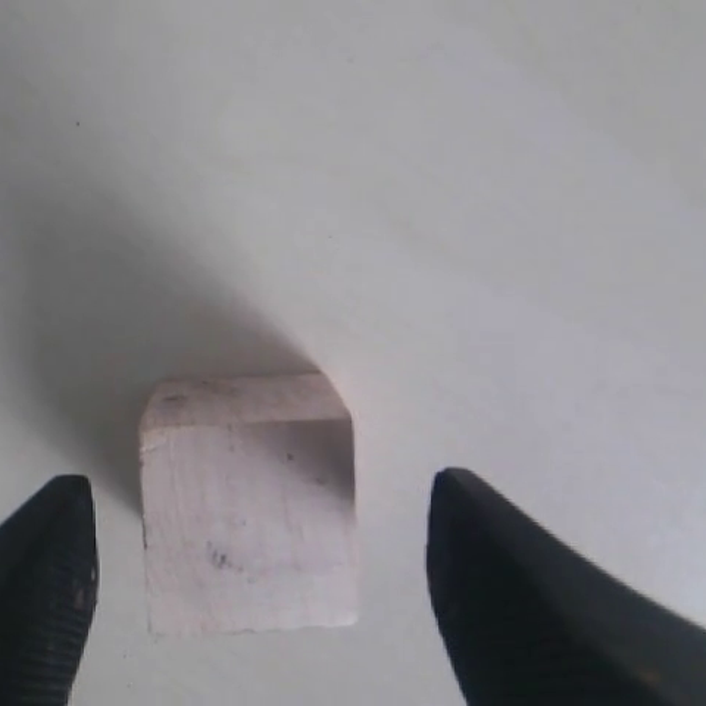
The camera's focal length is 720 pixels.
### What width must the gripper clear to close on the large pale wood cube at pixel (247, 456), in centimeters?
approx. 3.8 centimeters

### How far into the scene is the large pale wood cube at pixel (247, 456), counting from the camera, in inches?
approx. 5.0 inches

